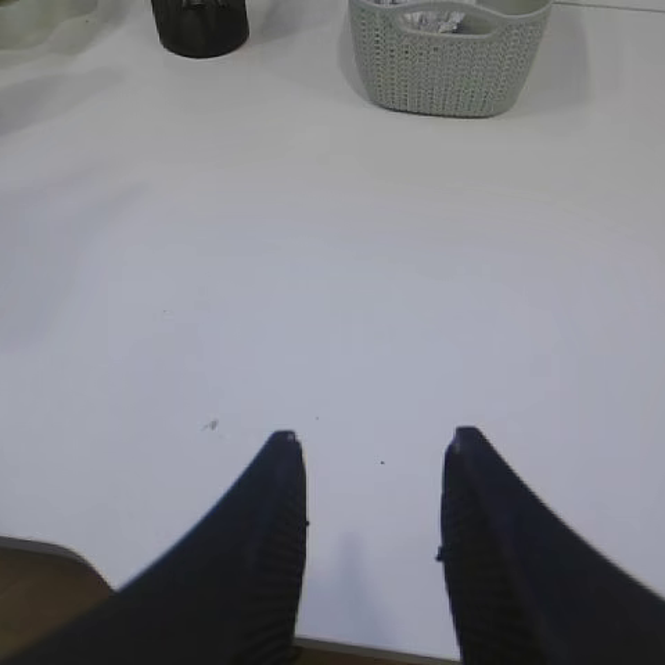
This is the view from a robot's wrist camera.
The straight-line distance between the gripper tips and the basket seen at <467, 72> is 44 centimetres.
